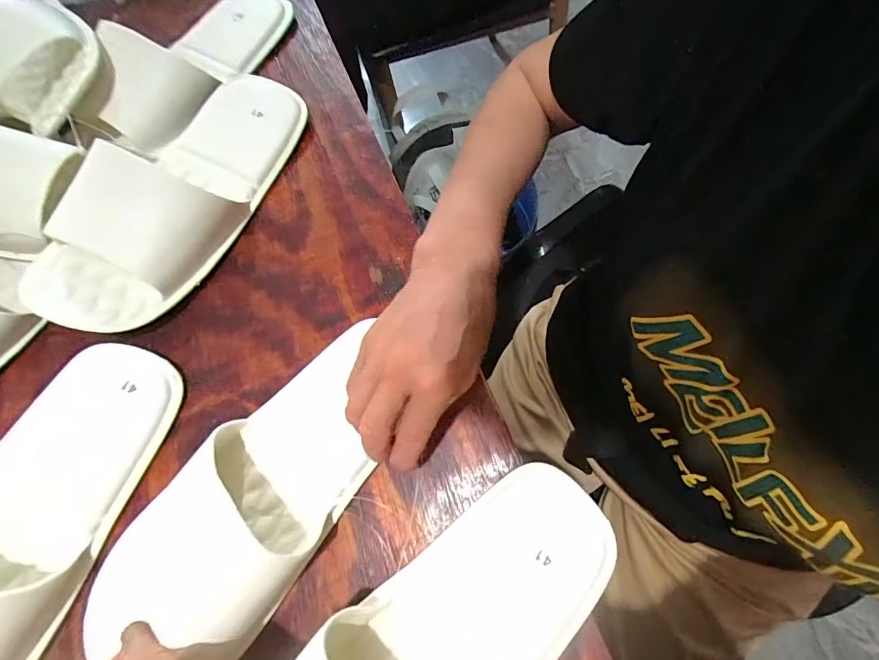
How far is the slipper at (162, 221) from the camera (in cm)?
35.4
